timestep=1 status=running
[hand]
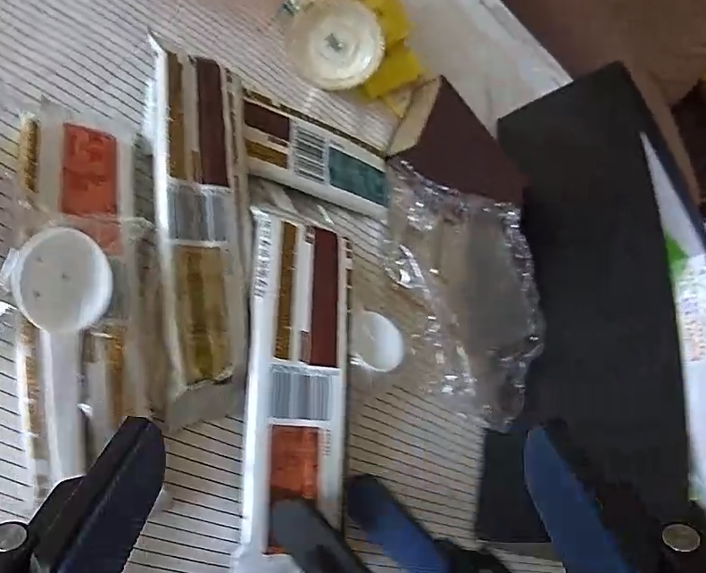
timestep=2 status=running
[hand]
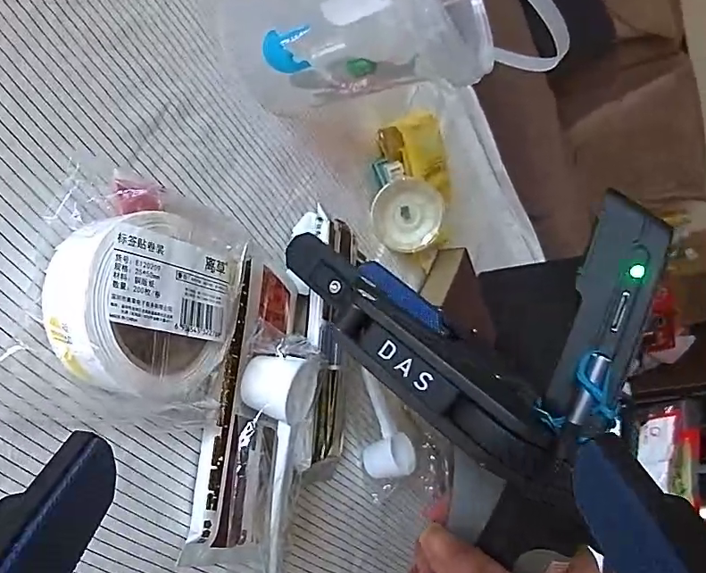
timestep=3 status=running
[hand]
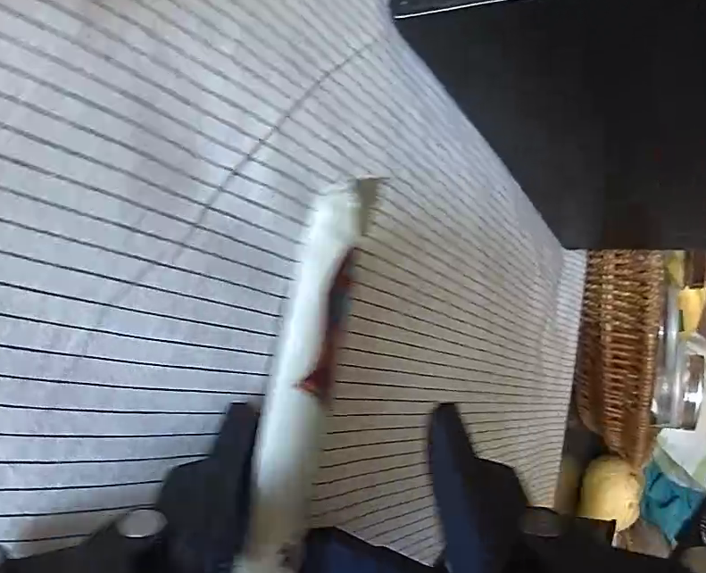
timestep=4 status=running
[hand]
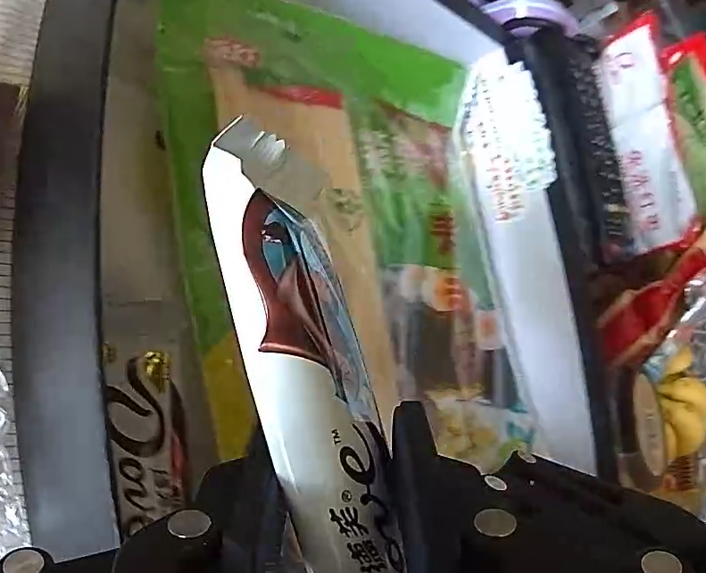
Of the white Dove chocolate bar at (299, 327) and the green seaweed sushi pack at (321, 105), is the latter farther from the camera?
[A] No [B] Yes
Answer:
B
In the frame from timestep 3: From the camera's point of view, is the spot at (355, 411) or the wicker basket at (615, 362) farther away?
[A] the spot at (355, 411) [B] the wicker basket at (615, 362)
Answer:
B
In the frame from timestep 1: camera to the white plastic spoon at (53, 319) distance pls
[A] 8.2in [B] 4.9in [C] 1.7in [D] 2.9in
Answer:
B
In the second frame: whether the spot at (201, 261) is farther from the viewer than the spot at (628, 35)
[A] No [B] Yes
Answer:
A
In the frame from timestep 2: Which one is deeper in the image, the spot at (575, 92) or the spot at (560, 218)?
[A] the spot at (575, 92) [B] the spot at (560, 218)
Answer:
A
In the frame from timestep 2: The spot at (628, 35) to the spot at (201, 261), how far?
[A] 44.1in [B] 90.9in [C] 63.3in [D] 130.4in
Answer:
C
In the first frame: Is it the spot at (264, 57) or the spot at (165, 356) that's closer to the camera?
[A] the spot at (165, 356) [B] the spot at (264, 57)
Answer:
A
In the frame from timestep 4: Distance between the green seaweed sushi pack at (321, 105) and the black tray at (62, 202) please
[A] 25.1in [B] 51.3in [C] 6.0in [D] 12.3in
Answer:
C
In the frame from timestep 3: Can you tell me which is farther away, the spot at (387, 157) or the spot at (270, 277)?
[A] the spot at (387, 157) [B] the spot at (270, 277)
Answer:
A
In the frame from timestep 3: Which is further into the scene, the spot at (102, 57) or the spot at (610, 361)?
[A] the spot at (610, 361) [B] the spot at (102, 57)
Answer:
A
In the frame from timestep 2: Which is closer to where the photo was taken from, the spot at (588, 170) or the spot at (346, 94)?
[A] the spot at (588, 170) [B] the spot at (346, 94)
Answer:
B
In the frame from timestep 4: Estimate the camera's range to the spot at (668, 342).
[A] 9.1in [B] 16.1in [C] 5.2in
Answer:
B
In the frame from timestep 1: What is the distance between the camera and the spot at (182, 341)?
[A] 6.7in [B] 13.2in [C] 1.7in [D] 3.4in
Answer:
A
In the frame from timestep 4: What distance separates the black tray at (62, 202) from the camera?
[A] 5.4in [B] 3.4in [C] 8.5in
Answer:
A
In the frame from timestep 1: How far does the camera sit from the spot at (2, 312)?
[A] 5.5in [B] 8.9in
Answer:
A
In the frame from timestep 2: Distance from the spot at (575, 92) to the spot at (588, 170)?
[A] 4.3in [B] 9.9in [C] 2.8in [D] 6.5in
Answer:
B
